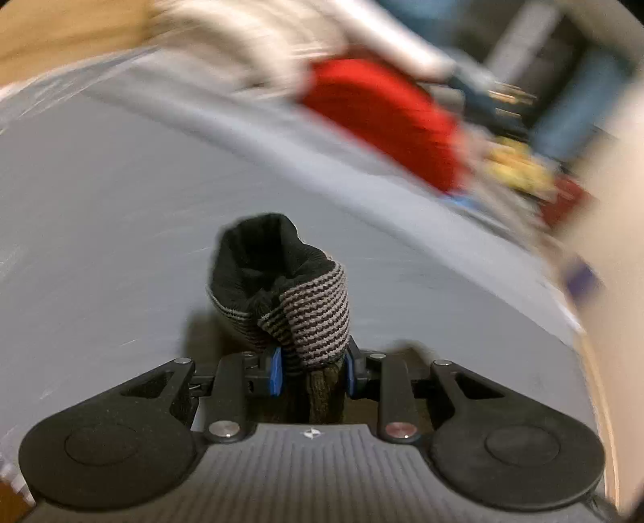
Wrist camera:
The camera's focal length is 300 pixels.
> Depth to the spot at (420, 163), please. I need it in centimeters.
The depth of the spot at (420, 163) is 80 centimeters.
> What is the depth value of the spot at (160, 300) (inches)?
The spot at (160, 300) is at a depth of 10 inches.
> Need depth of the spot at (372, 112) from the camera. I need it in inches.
The range from the camera to the spot at (372, 112) is 28 inches.
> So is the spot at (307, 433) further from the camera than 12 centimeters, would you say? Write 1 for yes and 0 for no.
0
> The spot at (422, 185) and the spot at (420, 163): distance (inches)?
distance from the spot at (422, 185) to the spot at (420, 163) is roughly 3 inches
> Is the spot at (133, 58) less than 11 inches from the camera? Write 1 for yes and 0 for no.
0
